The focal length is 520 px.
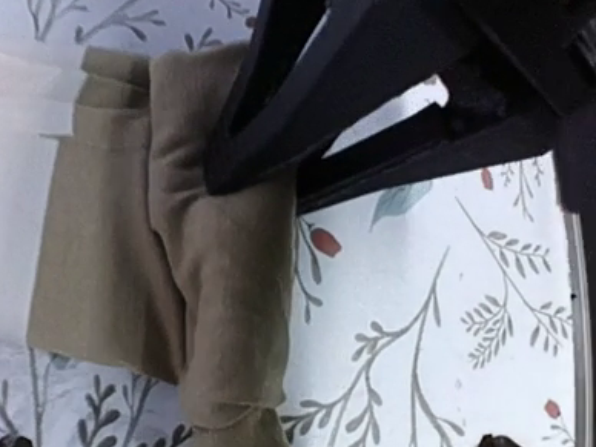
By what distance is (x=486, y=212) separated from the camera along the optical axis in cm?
18.0

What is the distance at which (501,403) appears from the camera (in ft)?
0.528

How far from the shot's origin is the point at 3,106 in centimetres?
14.0

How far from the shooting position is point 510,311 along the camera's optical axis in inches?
6.75

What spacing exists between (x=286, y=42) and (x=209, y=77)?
27mm

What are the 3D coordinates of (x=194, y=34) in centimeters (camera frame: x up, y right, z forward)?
(6.4, -3.4, 16.6)

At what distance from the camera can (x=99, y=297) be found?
0.427 ft

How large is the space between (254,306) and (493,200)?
0.107 meters

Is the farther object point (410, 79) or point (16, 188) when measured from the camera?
point (16, 188)

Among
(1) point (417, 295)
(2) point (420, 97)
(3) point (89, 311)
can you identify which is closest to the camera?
(3) point (89, 311)

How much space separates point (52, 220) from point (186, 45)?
0.239 feet

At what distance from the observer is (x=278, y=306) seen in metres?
0.123

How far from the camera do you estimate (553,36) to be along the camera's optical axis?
8.2 cm

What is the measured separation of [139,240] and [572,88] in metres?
0.111

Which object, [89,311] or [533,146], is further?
[89,311]

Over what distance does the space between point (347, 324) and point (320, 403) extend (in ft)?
0.081

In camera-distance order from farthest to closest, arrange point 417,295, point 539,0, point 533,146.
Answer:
1. point 417,295
2. point 533,146
3. point 539,0

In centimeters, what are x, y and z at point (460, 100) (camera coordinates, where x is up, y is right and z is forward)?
(2.5, 3.4, 10.3)

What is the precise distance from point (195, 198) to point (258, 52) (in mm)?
39

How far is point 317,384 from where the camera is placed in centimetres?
14.5

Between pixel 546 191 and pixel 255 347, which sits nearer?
pixel 255 347

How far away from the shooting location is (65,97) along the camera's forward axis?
144 mm

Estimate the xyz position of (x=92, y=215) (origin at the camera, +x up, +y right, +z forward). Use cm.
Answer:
(0.2, -5.6, 13.6)
